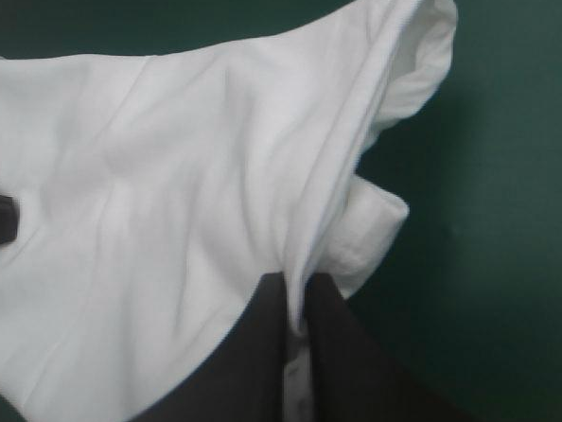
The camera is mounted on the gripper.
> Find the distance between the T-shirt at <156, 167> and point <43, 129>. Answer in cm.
approximately 9.5 cm
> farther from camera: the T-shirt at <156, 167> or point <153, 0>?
point <153, 0>
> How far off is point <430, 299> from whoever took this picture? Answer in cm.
approximately 17.1 cm
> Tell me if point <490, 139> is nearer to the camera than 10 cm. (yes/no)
no
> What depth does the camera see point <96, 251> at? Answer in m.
approximately 0.235 m
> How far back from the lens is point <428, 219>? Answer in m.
approximately 0.176 m
